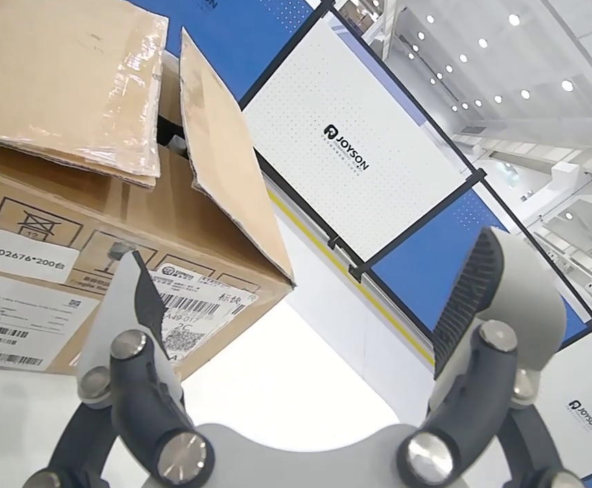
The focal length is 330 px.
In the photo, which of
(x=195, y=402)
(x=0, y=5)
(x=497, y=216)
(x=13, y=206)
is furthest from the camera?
(x=497, y=216)

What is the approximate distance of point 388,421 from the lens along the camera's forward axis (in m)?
0.507

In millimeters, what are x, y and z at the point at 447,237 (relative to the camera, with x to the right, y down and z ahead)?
(1080, -21, 2306)

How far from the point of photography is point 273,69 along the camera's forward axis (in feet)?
7.232

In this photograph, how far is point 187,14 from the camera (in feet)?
7.144

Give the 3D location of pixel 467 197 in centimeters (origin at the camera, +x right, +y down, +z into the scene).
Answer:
(116.9, -29.2, 216.5)

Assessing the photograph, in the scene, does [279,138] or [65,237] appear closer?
[65,237]

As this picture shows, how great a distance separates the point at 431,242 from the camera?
7.725 ft

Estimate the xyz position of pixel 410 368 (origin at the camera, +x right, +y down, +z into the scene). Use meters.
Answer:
(0.691, 0.771, 2.028)

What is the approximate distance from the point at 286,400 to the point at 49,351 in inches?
9.71

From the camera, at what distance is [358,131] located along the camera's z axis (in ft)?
7.310

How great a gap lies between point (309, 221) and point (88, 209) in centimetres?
223.7

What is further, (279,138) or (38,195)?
(279,138)

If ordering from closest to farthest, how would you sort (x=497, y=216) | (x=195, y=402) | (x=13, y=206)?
(x=13, y=206) < (x=195, y=402) < (x=497, y=216)

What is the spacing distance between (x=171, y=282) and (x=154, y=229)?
0.041 meters

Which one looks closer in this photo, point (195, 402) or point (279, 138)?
point (195, 402)

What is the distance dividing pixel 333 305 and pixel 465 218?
1.156 m

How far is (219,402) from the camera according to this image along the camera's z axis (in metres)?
0.339

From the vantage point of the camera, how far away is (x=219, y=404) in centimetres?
33.8

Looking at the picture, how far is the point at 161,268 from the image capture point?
0.670 feet

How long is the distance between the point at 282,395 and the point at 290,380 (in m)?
0.026

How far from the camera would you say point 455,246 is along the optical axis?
7.581 ft
